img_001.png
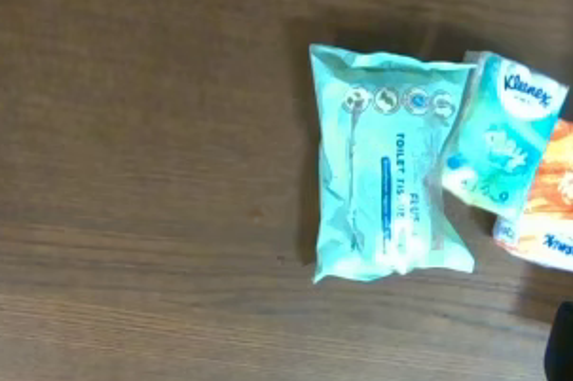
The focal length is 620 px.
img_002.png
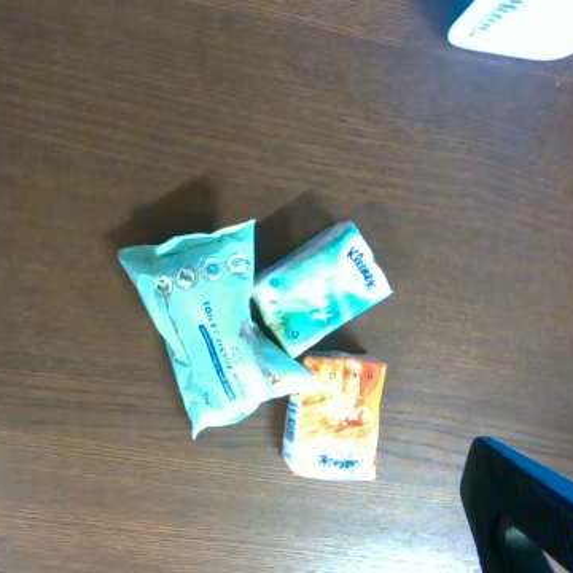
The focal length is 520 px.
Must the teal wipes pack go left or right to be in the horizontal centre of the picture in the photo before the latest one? left
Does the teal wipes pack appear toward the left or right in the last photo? left
